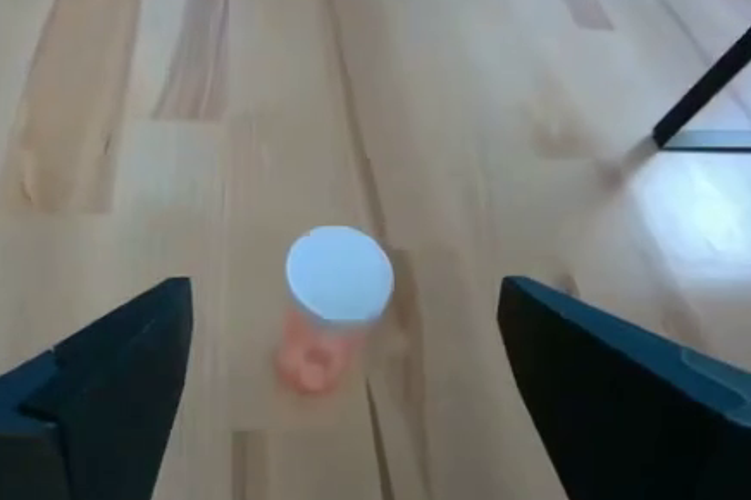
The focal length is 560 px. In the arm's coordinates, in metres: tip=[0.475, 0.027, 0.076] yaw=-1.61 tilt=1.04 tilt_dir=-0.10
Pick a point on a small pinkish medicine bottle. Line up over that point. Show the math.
Small pinkish medicine bottle: pixel (316, 368)
Where the gripper would land: (316, 434)
Gap right in the picture ≈ -0.002 m
Gap up in the picture ≈ 0.014 m
Picture right, in the arm's axes = (cos(yaw), sin(yaw)) = (cos(-1.61), sin(-1.61)) = (-0.039, -0.999)
Picture up, in the arm's axes = (-sin(yaw), cos(yaw)) = (0.999, -0.039)
Move = gap right * picture right + gap up * picture up = -0.002 * (-0.039, -0.999) + 0.014 * (0.999, -0.039) = (0.014, 0.001) m
New position = tip + move = (0.475, 0.027) + (0.014, 0.001) = (0.489, 0.028) m
Distance to move = sqrt(0.014^2 + 0.001^2) = 0.014 m
Lined up already (within 0.02 m)? 0.014 < 0.02, so yes
